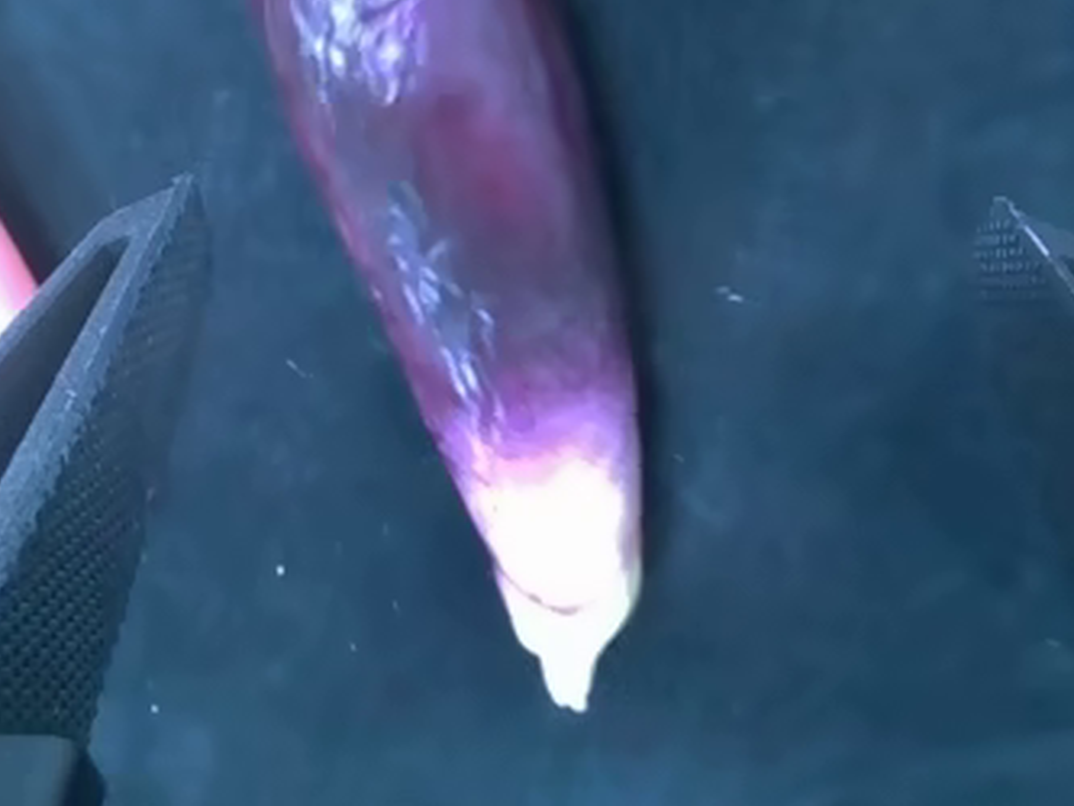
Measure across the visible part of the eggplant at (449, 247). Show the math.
Actual span ≈ 3.8 cm
Edges: (362, 276), (598, 200)
Apparent span = √((598 − 362)² + (276 − 200)²) = 248 px
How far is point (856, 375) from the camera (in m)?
0.194
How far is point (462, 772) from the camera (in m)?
0.230
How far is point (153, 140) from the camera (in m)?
0.185
